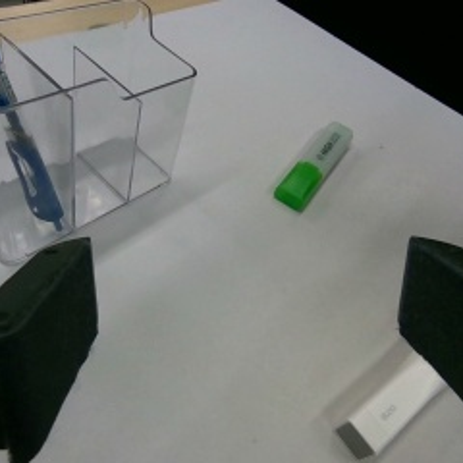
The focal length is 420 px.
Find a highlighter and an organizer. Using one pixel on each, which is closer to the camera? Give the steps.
Highlighter: pixel (323, 153), depth ≈ 34.3 cm
Organizer: pixel (101, 81), depth ≈ 18.6 cm
Compare the depths: 18.6 < 34.3
Closer: organizer
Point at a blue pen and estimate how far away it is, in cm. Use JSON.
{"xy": [35, 180], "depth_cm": 19.8}
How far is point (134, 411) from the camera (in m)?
0.198
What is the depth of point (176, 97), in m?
0.237
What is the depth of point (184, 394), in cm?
20.9
